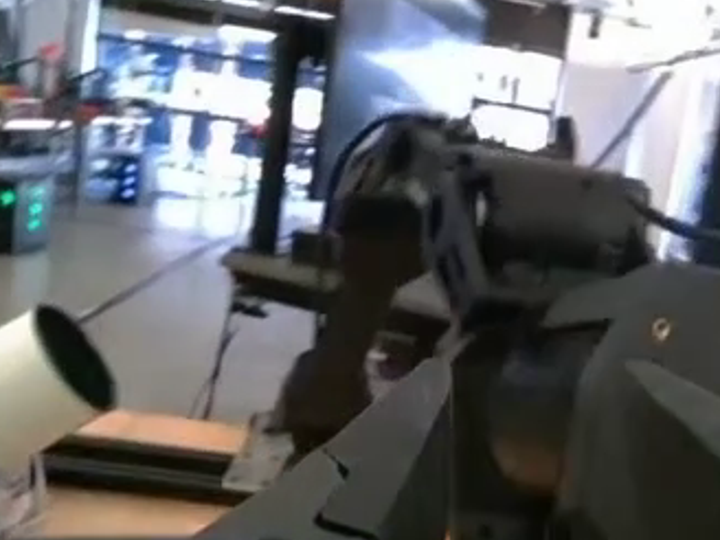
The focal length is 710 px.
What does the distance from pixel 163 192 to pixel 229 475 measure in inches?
184.89

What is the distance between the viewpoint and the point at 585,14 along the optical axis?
15.240 ft

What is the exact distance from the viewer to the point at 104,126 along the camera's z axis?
520.8cm

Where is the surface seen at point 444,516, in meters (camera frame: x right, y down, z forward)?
(0.011, 0.032, 0.093)

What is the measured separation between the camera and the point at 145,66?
517.1 cm

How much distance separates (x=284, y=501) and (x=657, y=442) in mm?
48

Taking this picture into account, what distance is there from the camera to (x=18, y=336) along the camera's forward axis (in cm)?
60.8

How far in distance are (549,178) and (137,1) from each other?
5.459 meters

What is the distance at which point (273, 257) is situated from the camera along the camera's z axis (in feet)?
3.964

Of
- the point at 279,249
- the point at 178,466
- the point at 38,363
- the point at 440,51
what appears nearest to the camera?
the point at 38,363

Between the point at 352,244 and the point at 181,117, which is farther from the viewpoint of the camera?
the point at 181,117

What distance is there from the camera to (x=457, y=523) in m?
0.235

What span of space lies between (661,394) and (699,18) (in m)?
5.167

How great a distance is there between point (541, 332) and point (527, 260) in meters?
0.039

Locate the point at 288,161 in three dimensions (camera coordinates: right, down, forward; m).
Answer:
(-0.111, -0.177, 1.187)

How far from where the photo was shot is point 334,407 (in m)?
0.684

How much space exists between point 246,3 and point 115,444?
475.4 centimetres

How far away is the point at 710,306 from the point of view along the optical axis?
178 millimetres

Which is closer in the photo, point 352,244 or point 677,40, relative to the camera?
point 352,244

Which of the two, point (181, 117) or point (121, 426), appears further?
point (181, 117)

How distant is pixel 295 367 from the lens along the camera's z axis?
0.691 meters

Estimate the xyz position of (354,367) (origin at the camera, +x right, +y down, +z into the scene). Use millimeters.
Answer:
(-2, 85, 633)

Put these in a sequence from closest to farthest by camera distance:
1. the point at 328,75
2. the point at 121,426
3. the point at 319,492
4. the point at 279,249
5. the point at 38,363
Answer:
the point at 319,492 < the point at 38,363 < the point at 121,426 < the point at 328,75 < the point at 279,249
